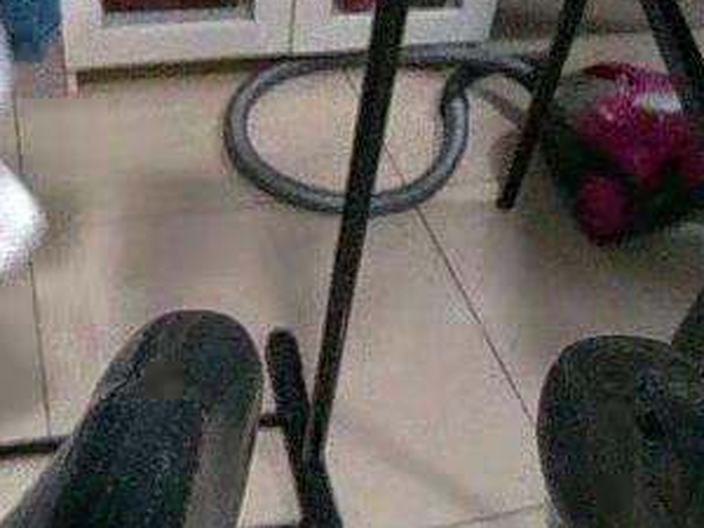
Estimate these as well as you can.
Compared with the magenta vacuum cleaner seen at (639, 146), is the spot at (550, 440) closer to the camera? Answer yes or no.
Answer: Yes
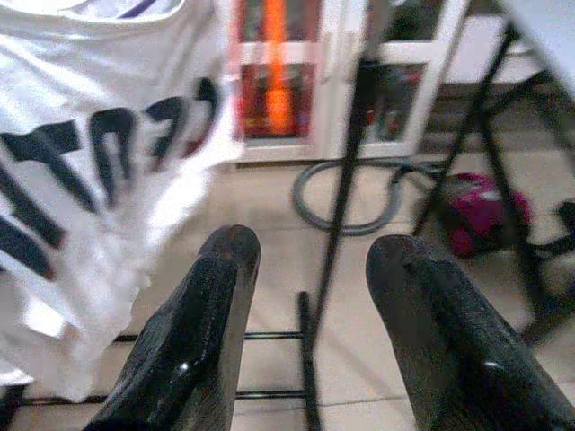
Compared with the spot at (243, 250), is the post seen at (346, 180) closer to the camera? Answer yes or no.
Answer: No
